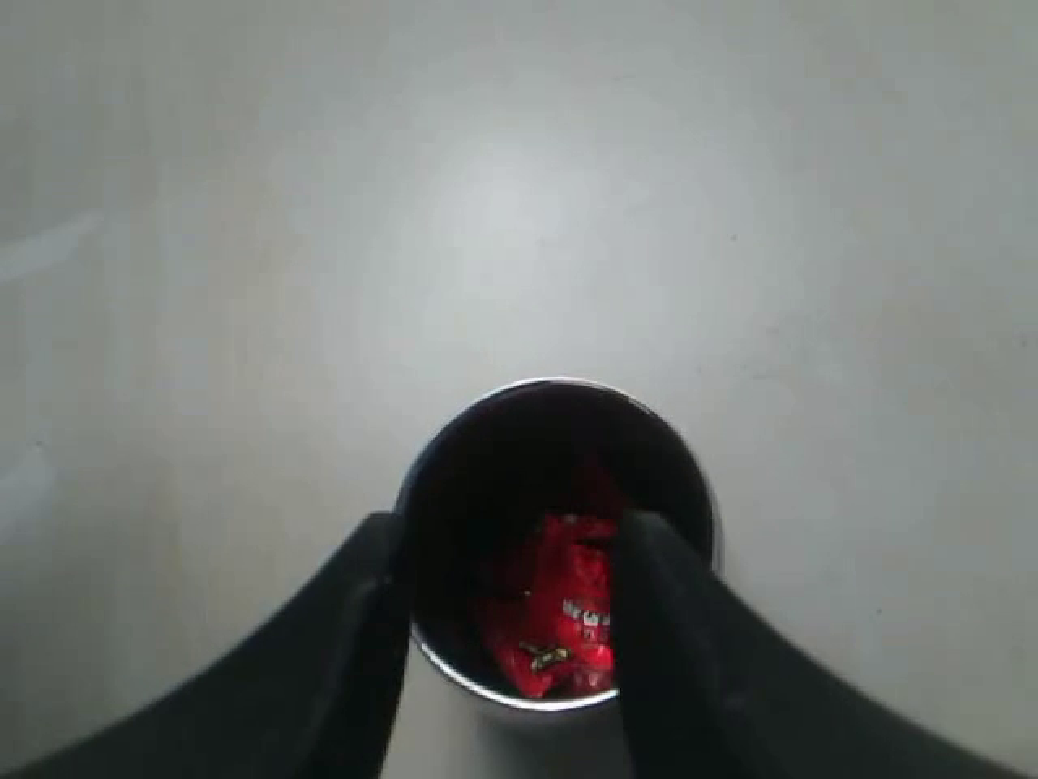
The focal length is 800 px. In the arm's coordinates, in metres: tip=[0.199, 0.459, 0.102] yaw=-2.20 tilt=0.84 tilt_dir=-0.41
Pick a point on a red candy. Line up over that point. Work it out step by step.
Red candy: at (560, 625)
Going straight down, the gripper lands at: (577, 628)
Offset right in the picture: about -0.003 m
Offset up in the picture: about 0.001 m
Picture right, in the arm's axes = (cos(yaw), sin(yaw)) = (cos(-2.20), sin(-2.20)) = (-0.589, -0.808)
Picture up, in the arm's axes = (-sin(yaw), cos(yaw)) = (0.808, -0.589)
Move = offset right * picture right + offset up * picture up = -0.003 * (-0.589, -0.808) + 0.001 * (0.808, -0.589) = (0.003, 0.002) m
New position = tip + move = (0.199, 0.459) + (0.003, 0.002) = (0.202, 0.461) m
Length of the move = sqrt(0.003^2 + 0.002^2) = 0.004 m
Lined up to begin with (within 0.02 m)? 0.004 < 0.02, so yes
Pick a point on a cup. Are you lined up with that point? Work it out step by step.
Cup: at (552, 390)
Going straight down, the gripper lands at: (577, 628)
Offset right in the picture: about -0.001 m
Offset up in the picture: about 0.047 m
Picture right, in the arm's axes = (cos(yaw), sin(yaw)) = (cos(-2.20), sin(-2.20)) = (-0.589, -0.808)
Picture up, in the arm's axes = (-sin(yaw), cos(yaw)) = (0.808, -0.589)
Move = offset right * picture right + offset up * picture up = -0.001 * (-0.589, -0.808) + 0.047 * (0.808, -0.589) = (0.039, -0.027) m
New position = tip + move = (0.199, 0.459) + (0.039, -0.027) = (0.238, 0.432) m
Length of the move = sqrt(0.039^2 + (-0.027)^2) = 0.047 m
Lined up (within 0.02 m)? 0.047 >= 0.02, so no
